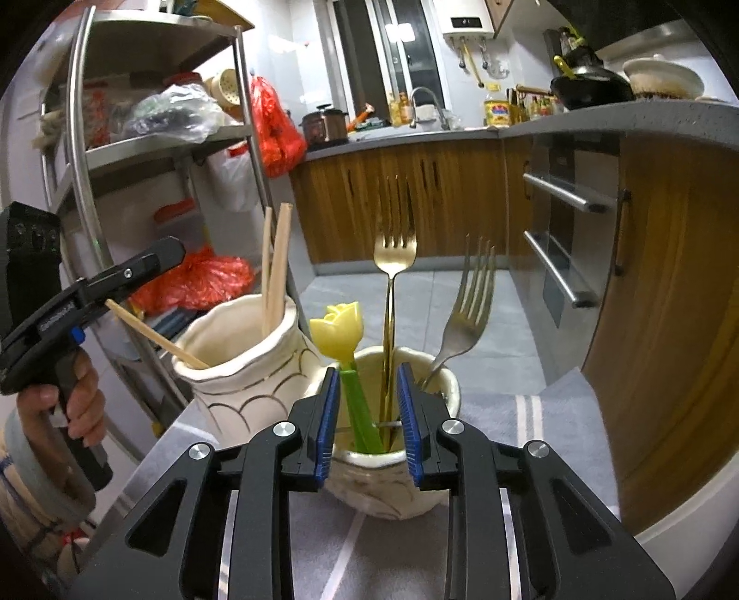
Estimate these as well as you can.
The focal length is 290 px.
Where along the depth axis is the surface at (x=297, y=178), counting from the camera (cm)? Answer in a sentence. The estimated depth of the surface at (x=297, y=178) from the camera is 150.6 cm.
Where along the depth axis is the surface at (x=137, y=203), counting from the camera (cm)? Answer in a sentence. The estimated depth of the surface at (x=137, y=203) from the camera is 63.2 cm.
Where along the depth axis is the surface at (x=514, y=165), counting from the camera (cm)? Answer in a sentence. The estimated depth of the surface at (x=514, y=165) from the camera is 103.6 cm.
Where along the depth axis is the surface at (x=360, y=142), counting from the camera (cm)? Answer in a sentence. The estimated depth of the surface at (x=360, y=142) from the camera is 132.1 cm.
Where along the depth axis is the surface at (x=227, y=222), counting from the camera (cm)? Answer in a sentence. The estimated depth of the surface at (x=227, y=222) from the camera is 106.5 cm.
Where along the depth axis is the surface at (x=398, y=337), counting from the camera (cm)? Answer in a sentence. The estimated depth of the surface at (x=398, y=337) from the camera is 117.3 cm.
